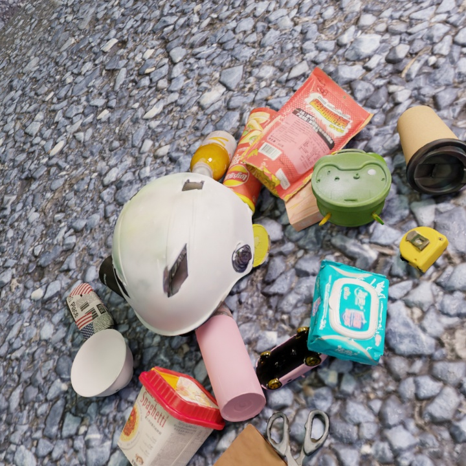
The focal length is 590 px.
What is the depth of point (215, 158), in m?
1.056
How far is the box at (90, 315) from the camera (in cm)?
113.2
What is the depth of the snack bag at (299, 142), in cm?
98.3
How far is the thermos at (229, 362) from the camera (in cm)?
87.6
